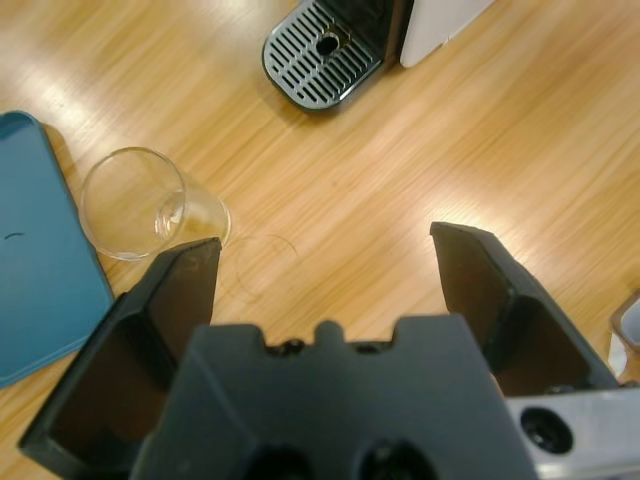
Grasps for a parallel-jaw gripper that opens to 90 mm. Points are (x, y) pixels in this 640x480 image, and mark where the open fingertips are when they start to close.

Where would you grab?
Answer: [[133, 269], [170, 150]]

